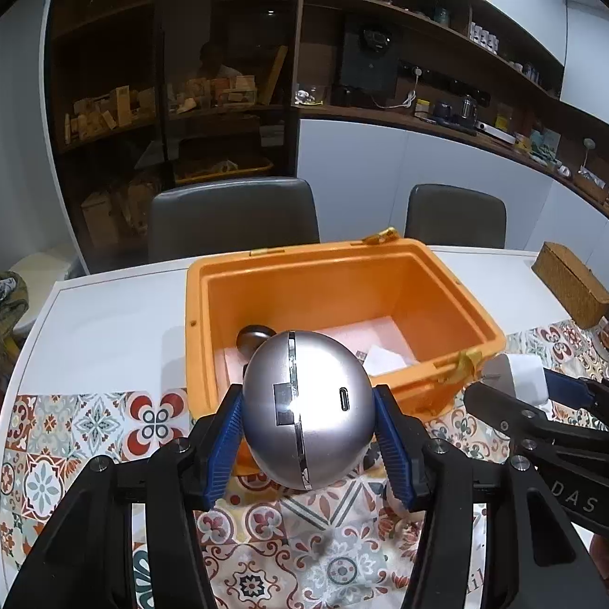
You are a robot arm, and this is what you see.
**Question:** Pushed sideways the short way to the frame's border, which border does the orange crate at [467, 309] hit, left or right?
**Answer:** right

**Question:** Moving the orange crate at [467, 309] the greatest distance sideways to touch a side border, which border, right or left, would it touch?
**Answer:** left

